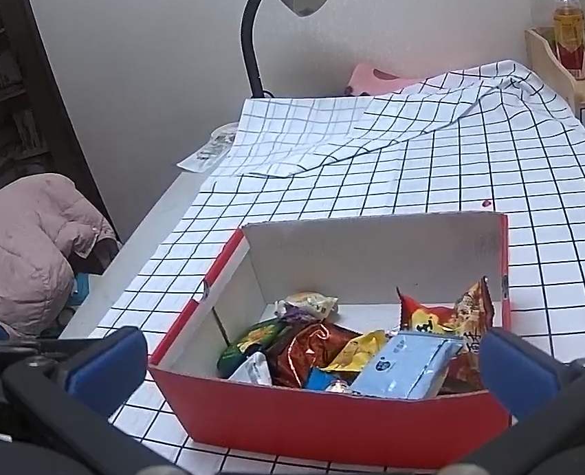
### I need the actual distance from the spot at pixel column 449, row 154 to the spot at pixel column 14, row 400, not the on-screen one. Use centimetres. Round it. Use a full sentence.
The distance separating the spot at pixel column 449, row 154 and the spot at pixel column 14, row 400 is roughly 82 centimeters.

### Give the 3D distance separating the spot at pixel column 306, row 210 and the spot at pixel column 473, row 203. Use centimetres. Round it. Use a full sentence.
The Euclidean distance from the spot at pixel column 306, row 210 to the spot at pixel column 473, row 203 measures 25 centimeters.

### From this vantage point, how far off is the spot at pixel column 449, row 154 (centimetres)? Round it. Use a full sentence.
The distance from the camera to the spot at pixel column 449, row 154 comes out to 82 centimeters.

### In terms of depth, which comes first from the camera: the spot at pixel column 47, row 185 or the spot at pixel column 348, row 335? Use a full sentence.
In this photo, of the spot at pixel column 47, row 185 and the spot at pixel column 348, row 335, the one closer to the camera is the spot at pixel column 348, row 335.

